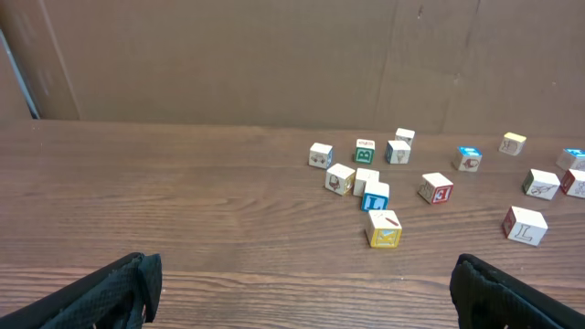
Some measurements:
1. Report the depth value at the pale hammer-printed wooden cube at [525, 227]. Tell me briefly.
I'd estimate 33.8 cm.
2. Depth to the hammer-print cube at [340, 176], please. Tell me briefly.
Roughly 40.7 cm from the viewpoint.
3. Check whether the width of the hammer-print cube at [340, 176] is under 7 cm. Return a boolean.
True
